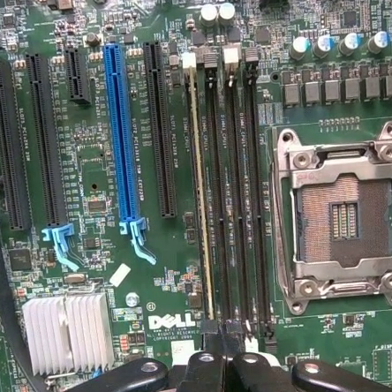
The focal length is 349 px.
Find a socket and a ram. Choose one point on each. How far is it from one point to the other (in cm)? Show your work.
Socket: at (348, 216), depth ≈ 19.0 cm
Ram: at (199, 193), depth ≈ 17.8 cm
Difference in the image plane ≈ 8.2 cm
Depth difference = 19.0 - 17.8 = 1.2 cm
Straight-line distance = sqrt(difference in the image plane^2 + depth difference^2) = sqrt(8.2^2 + 1.2^2) = 8.3 cm
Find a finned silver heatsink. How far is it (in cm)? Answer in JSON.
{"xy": [67, 332], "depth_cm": 19.3}
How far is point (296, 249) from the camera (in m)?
0.191
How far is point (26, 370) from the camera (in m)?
0.196
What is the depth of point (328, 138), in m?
0.187
